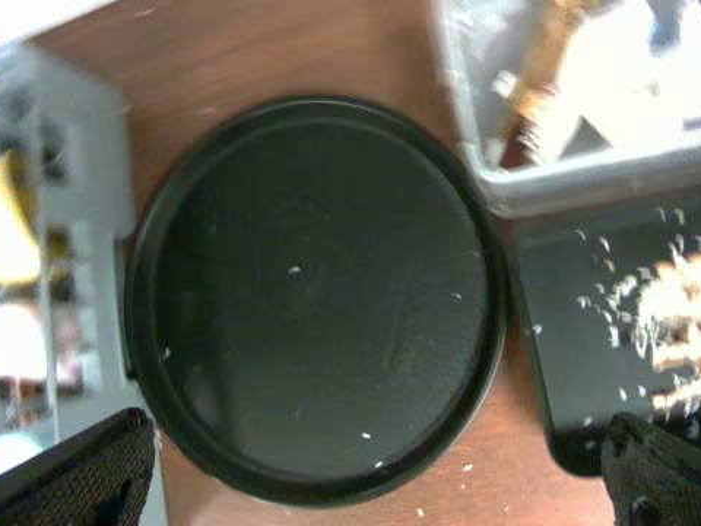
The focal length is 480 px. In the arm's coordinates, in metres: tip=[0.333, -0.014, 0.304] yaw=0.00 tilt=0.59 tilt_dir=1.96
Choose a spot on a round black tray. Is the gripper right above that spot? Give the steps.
Round black tray: pixel (305, 294)
Where the gripper would land: (469, 347)
Error right in the image ≈ -0.146 m
Error up in the image ≈ 0.044 m
Image right, in the arm's axes = (cos(yaw), sin(yaw)) = (cos(0.00), sin(0.00)) = (1.000, 0.000)
Image up, in the arm's axes = (-sin(yaw), cos(yaw)) = (0.000, 1.000)
Move = error right * image right + error up * image up = -0.146 * (1.000, 0.000) + 0.044 * (0.000, 1.000) = (-0.146, 0.044) m
Goal = tip + move = (0.333, -0.014) + (-0.146, 0.044) = (0.187, 0.030) m
Length of the move = sqrt((-0.146)^2 + 0.044^2) = 0.152 m
Lined up (within 0.02 m)? 0.152 >= 0.02, so no
